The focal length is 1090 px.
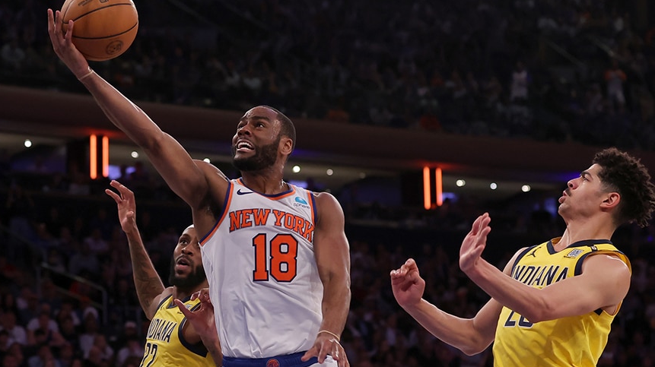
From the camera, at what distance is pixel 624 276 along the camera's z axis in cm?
436

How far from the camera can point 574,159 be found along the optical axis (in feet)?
68.6

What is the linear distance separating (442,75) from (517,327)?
1694 centimetres

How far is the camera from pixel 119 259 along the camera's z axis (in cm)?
1612

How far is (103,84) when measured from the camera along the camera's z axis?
431 centimetres

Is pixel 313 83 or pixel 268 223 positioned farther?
pixel 313 83

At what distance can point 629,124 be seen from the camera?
2105 centimetres

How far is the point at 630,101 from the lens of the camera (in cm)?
2164

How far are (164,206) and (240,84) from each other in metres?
2.42

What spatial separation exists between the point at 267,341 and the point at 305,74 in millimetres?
14690

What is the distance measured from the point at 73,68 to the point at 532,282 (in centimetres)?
207

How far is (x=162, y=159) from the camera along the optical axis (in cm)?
439

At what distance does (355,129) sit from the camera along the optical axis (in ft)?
64.0

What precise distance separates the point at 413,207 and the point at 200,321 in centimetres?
1579

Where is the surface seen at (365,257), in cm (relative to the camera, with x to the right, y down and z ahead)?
(64, 125, 1821)

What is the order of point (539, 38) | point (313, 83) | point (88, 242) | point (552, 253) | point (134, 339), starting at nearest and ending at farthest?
1. point (552, 253)
2. point (134, 339)
3. point (88, 242)
4. point (313, 83)
5. point (539, 38)

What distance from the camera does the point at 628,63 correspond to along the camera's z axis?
23216 mm

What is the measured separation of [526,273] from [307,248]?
0.94 meters

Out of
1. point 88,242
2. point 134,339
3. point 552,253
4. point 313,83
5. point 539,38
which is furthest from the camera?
point 539,38

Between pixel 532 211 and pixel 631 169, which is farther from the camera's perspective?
pixel 532 211

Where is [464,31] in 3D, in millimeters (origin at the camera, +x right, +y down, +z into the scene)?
(2849, -3165, 22811)

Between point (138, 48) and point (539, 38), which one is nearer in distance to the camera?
point (138, 48)

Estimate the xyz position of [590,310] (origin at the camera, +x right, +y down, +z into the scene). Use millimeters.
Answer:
(1021, 493, 4234)
